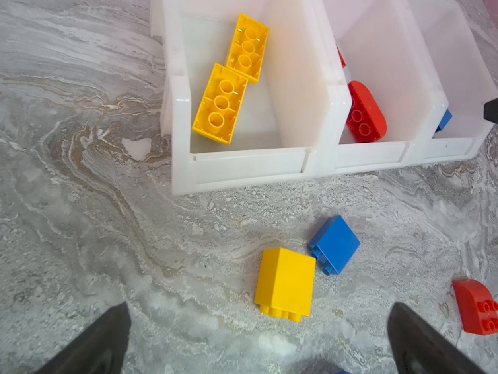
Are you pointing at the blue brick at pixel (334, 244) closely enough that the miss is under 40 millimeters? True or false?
false

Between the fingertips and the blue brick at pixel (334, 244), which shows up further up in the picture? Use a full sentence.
The blue brick at pixel (334, 244) is further up in the picture.

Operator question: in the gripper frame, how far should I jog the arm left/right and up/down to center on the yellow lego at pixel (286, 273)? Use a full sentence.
The gripper should go 22 millimeters to the right and 66 millimeters down.

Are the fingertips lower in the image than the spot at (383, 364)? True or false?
False.

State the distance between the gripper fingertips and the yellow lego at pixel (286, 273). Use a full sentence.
The yellow lego at pixel (286, 273) sits 106 millimeters from the gripper's fingertips.

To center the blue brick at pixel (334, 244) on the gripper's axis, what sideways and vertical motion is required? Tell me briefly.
Move 69 millimeters to the right and 78 millimeters down.

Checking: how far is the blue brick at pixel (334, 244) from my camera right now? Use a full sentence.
Along the camera's viewing axis, the blue brick at pixel (334, 244) is 237 millimeters out.

